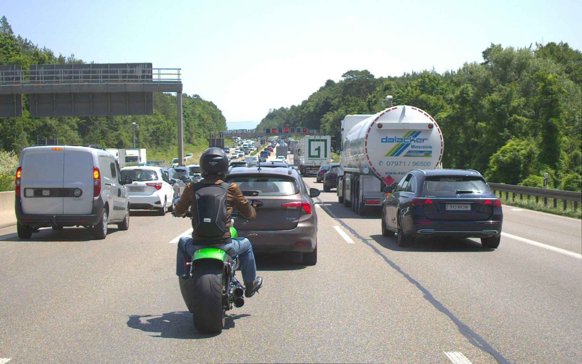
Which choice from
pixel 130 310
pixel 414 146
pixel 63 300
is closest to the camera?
pixel 130 310

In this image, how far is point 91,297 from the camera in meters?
11.8

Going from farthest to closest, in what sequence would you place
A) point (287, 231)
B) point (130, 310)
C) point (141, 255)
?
point (141, 255) → point (287, 231) → point (130, 310)

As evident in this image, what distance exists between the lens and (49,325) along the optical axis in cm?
971

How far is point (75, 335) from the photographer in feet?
30.1

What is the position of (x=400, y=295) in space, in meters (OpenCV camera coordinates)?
(1.30, 1.36, 12.16)

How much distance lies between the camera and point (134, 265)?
15.4m

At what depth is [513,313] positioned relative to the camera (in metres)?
10.8

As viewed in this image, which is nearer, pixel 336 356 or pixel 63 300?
pixel 336 356

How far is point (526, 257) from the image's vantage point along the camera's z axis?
17.7 meters

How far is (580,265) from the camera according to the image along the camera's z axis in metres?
16.2

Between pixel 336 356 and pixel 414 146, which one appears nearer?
pixel 336 356

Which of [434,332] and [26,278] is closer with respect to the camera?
[434,332]

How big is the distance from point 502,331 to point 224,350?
9.05 ft

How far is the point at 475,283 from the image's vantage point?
1354 centimetres

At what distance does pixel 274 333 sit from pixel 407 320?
61.0 inches

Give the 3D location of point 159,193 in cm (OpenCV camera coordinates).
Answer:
(-386, 47, 3103)

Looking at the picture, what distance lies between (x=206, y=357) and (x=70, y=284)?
520cm

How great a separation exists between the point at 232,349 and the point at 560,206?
102 ft

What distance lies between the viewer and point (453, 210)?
1816 centimetres

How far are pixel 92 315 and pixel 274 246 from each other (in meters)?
4.66

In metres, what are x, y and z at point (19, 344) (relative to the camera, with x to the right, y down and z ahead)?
(-2.30, 1.40, 8.86)

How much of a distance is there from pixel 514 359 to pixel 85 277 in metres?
7.23
